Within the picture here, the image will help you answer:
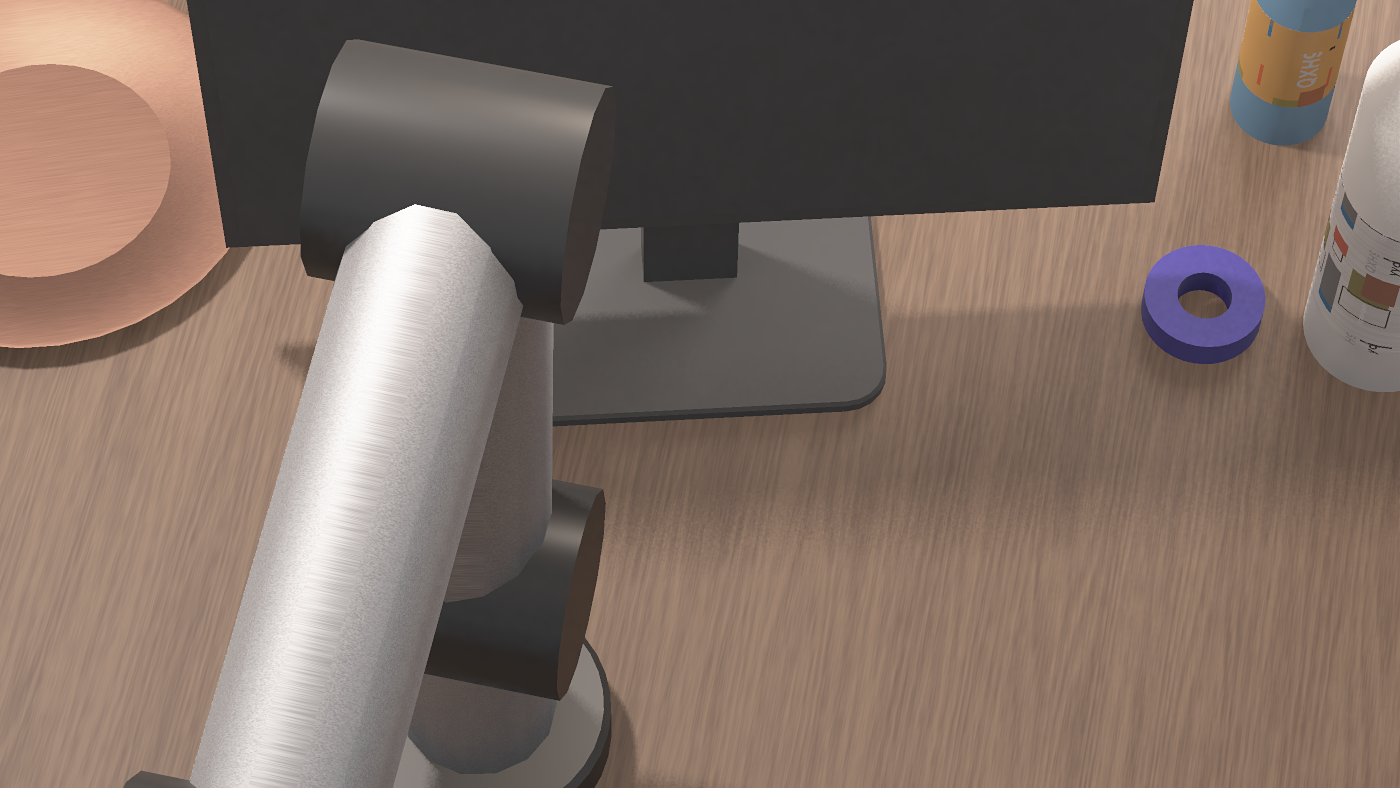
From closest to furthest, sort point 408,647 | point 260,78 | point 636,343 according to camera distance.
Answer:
point 408,647
point 260,78
point 636,343

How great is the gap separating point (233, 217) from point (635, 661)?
0.34 meters

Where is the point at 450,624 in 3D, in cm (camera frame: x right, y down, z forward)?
(-12.5, 11.5, 202.2)

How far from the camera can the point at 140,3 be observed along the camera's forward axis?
246.5cm

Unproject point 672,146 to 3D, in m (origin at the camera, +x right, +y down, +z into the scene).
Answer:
(-0.015, -0.137, 2.237)

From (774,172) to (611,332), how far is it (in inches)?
6.13

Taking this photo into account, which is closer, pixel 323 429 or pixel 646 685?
pixel 323 429

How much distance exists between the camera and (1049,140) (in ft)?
7.40

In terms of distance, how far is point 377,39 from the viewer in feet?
7.00

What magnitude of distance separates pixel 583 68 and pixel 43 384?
400 millimetres

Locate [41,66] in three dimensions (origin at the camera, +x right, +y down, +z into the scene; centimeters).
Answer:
(-40.0, -19.9, 245.4)

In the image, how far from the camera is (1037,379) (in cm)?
235.2

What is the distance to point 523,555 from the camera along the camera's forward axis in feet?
6.58

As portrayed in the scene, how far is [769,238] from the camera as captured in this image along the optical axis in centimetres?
238.9

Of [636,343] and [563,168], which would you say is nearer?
[563,168]

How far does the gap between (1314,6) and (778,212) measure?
0.33 m

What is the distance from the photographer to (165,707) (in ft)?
7.33

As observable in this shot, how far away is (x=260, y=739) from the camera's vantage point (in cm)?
167.5

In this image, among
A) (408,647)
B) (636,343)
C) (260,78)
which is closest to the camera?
(408,647)

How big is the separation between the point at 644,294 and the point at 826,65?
9.57 inches

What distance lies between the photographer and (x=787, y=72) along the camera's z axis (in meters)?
2.18

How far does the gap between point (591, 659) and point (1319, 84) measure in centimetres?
56.7

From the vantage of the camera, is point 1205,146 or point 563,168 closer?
point 563,168
